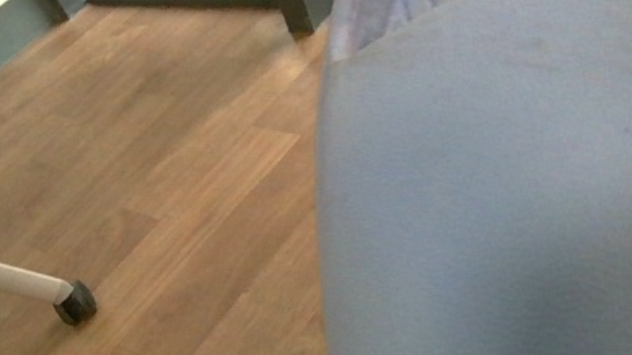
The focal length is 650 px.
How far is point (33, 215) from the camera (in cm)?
110.2
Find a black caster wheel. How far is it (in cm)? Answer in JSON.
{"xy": [79, 308], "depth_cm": 85.0}
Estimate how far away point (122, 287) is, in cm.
89.3
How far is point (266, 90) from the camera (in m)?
1.142
